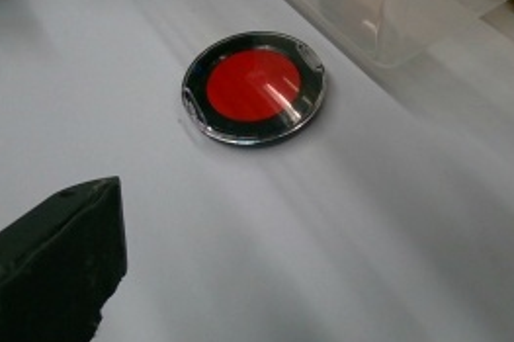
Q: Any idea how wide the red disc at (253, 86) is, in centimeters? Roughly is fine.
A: 4 centimeters
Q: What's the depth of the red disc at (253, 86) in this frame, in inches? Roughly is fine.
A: 7 inches
